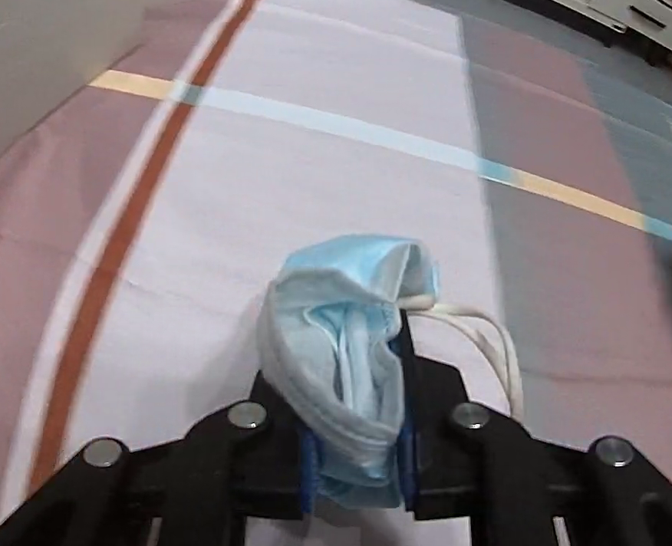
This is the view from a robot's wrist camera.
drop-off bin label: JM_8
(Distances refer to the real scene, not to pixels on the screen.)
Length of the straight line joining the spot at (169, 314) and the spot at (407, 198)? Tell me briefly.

115 mm or so.

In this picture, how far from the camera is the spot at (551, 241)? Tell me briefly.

The spot at (551, 241) sits about 218 mm away.

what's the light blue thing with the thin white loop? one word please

mask

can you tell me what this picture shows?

a black gripper is holding a crumpled light blue face mask over a striped and color-blocked cloth.

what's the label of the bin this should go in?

JM_8

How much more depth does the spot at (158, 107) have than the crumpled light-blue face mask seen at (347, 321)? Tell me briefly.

It's 106 mm deeper.

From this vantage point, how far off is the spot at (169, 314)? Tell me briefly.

I'd say 151 mm.

